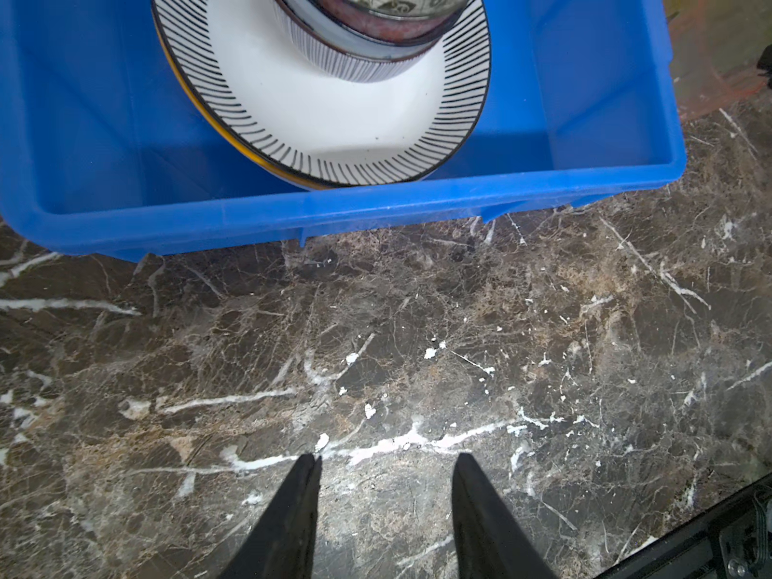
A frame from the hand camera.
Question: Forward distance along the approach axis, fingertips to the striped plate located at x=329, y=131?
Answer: approximately 17.5 cm

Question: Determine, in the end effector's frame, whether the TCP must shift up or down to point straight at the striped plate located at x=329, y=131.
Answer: up

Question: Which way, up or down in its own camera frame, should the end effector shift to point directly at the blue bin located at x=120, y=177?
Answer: up

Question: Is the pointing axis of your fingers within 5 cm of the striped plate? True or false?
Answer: false

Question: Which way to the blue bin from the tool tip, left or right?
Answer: left

